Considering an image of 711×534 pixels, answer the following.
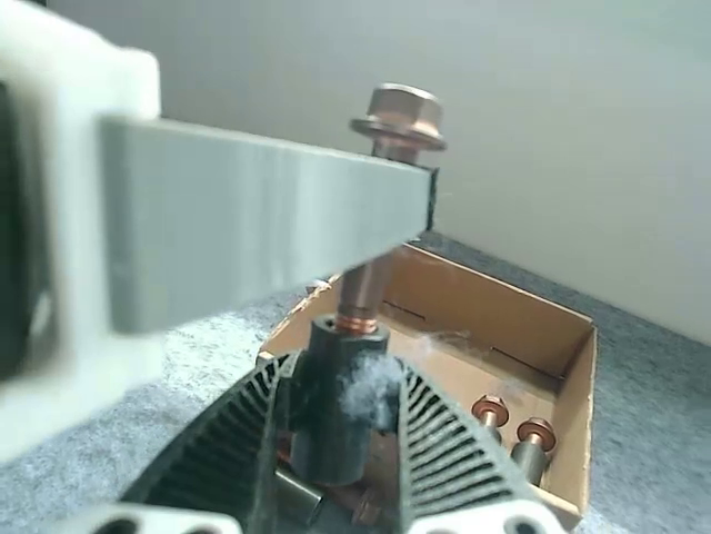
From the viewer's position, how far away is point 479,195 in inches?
18.21

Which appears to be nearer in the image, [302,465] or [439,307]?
[302,465]

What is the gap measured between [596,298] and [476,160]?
0.16m

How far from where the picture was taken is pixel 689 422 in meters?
0.33

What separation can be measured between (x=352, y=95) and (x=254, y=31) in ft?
0.40

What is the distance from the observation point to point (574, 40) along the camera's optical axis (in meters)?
0.38

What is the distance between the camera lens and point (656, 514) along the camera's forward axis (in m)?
0.27

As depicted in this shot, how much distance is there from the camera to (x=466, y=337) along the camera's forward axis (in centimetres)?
35.6

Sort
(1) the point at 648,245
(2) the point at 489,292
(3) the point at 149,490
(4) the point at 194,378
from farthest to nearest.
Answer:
(1) the point at 648,245 → (2) the point at 489,292 → (4) the point at 194,378 → (3) the point at 149,490

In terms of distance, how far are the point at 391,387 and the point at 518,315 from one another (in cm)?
24.6

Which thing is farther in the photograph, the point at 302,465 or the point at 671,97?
the point at 671,97

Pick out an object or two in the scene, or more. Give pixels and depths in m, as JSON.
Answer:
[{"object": "sleeve", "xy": [333, 422], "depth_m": 0.108}]

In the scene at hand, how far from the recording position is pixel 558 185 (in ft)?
1.40

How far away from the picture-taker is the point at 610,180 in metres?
0.41

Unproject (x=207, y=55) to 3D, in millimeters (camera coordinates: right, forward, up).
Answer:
(-174, 542, 229)

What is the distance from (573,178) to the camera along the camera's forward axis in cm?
41.8

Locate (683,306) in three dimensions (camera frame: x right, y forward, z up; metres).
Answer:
(0.263, 0.419, -0.032)

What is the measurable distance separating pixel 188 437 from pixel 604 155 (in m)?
0.40
